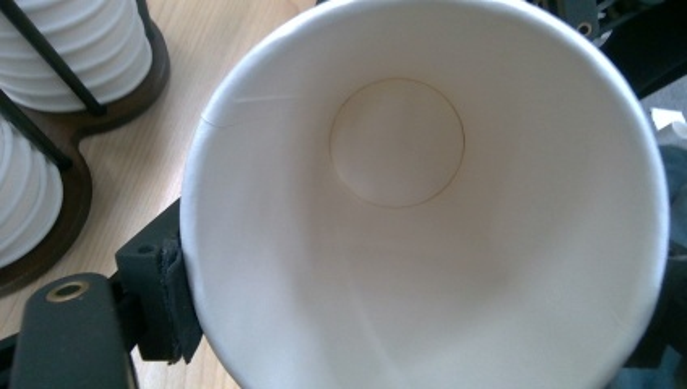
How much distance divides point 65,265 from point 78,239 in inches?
0.58

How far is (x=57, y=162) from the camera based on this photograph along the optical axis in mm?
185

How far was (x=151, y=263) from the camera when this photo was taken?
0.055m

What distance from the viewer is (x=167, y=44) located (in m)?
0.248

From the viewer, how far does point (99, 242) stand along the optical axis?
19.5 cm

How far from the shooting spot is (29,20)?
14.9cm

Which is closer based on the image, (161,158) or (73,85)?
(73,85)

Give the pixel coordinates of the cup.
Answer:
(422, 203)

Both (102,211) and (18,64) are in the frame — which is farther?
(102,211)

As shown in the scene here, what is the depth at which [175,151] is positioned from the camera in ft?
0.730

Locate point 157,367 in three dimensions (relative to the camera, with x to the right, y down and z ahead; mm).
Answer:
(-96, 89, 180)

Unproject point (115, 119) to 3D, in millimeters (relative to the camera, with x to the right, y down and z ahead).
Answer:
(-138, -46, 211)

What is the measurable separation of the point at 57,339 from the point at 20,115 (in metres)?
0.162

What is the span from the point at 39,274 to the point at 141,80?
0.408ft

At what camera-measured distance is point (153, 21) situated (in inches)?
9.46

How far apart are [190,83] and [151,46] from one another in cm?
3.2

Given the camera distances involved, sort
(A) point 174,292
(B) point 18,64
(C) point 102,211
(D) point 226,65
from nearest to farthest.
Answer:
(A) point 174,292 → (B) point 18,64 → (C) point 102,211 → (D) point 226,65

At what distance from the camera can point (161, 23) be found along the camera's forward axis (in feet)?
0.833
